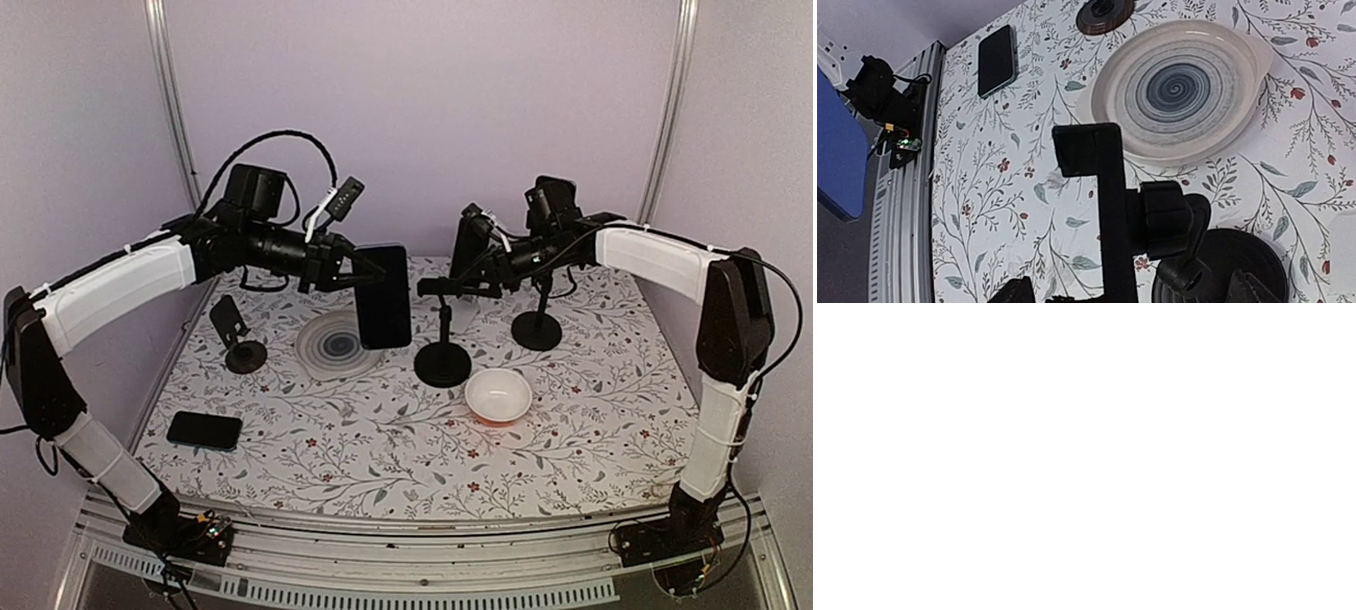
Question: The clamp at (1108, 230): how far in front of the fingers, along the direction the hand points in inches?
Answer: 0.5 inches

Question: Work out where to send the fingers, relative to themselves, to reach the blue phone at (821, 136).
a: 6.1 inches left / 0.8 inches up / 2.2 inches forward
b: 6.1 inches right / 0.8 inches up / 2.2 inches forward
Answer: a

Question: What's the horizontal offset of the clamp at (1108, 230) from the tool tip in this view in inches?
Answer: 0.2 inches left

